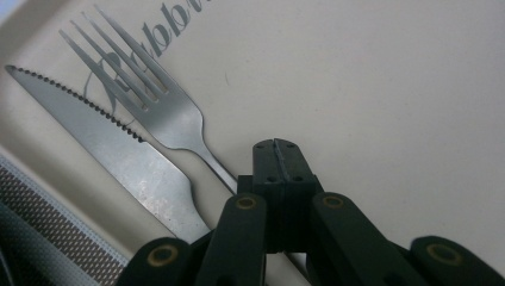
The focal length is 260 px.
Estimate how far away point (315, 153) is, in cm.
11.7
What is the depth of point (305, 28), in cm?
12.7
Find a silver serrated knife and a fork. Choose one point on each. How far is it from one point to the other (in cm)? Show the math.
Silver serrated knife: at (148, 175), depth ≈ 11.2 cm
Fork: at (167, 113), depth ≈ 11.7 cm
Difference in the image plane ≈ 2.8 cm
Depth difference = 11.7 - 11.2 = 0.5 cm
Total distance = √(difference in the image plane² + depth difference²) = √(2.8² + 0.5²) = 2.8 cm
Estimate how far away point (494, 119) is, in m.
0.122
